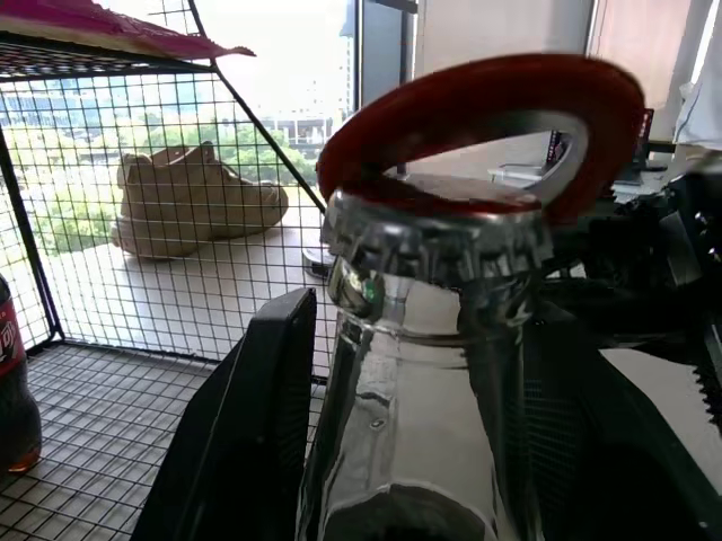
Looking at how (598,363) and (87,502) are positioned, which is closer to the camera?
(598,363)

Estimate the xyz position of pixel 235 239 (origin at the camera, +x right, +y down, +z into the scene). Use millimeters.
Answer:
(-179, -44, 620)

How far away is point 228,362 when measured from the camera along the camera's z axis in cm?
7.2

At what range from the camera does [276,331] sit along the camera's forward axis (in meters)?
0.08

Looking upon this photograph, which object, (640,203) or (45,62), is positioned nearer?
(640,203)

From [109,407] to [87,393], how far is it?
2.7 cm

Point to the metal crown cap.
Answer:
(436, 230)

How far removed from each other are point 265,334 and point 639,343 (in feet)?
0.36

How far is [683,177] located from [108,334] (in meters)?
0.40

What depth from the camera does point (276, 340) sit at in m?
0.07

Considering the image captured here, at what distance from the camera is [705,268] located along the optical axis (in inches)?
4.34

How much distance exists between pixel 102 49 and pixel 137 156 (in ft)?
1.08

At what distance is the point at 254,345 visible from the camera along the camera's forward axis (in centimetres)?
7.4

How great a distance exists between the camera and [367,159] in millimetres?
64

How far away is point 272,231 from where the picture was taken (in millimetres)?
655

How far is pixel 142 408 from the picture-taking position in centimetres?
28.5

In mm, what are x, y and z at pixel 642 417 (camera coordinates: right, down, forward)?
(41, 22, 66)

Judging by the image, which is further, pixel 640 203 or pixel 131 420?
pixel 131 420
